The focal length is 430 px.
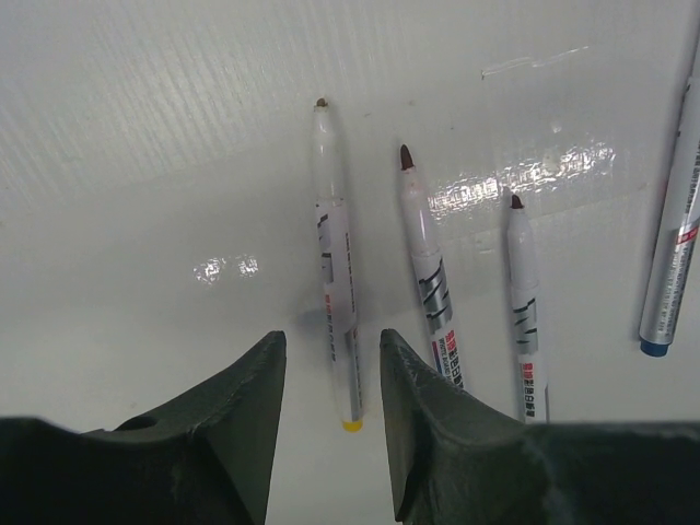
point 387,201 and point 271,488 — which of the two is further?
point 271,488

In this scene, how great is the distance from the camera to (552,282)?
0.153 metres

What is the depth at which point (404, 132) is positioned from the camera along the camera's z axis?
0.128 meters

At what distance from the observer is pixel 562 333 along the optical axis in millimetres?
164

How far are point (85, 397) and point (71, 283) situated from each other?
0.190 feet

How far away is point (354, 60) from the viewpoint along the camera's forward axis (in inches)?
4.68

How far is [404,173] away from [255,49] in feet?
0.181

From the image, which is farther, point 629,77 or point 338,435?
point 338,435

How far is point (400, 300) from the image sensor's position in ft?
0.513

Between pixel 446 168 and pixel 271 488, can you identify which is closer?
pixel 446 168

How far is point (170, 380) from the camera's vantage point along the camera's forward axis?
6.89 inches

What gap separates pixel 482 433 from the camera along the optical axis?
2.57 inches

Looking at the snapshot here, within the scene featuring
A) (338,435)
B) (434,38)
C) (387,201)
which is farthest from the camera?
(338,435)

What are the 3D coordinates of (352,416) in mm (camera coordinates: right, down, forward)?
(-1, 61, 174)

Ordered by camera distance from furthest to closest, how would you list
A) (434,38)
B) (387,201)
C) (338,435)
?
(338,435) → (387,201) → (434,38)

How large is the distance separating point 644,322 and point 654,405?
5.1 centimetres

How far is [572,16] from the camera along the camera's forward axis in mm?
114

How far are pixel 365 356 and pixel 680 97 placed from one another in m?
0.133

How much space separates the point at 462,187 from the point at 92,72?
114 mm

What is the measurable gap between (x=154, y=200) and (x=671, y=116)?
16.2cm

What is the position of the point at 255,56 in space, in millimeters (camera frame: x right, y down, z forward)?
(-28, -59, 118)

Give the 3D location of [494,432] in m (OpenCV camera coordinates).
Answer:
(0.022, 0.026, 0.066)

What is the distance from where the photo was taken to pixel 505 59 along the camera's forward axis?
119 mm
